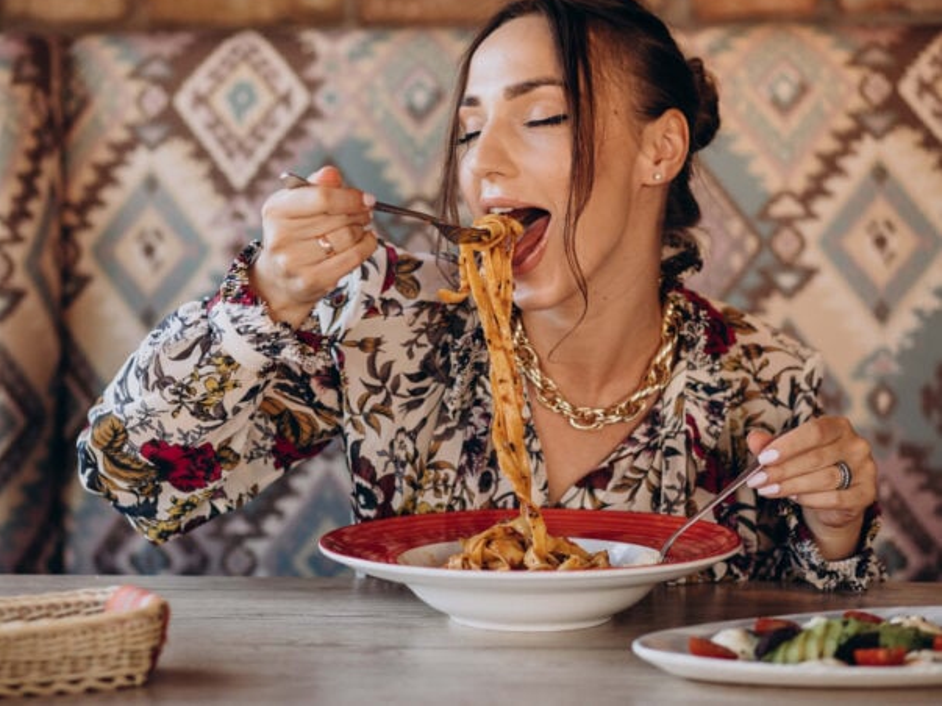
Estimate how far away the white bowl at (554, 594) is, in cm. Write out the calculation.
Opposite edges: (318, 549), (740, 549)
Actual span: about 35.3 cm
Span in pixels = 740 - 318 = 422 px
Focal length: about 1420 px
Depth = focal length * actual span / span in pixels = 1420 * 35.3 / 422 = 118.8 cm
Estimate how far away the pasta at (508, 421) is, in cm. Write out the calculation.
Opposite edges: (510, 215), (510, 571)
Actual span: about 36.7 cm
Span in pixels = 571 - 215 = 356 px
Depth = focal length * actual span / span in pixels = 1420 * 36.7 / 356 = 146.4 cm
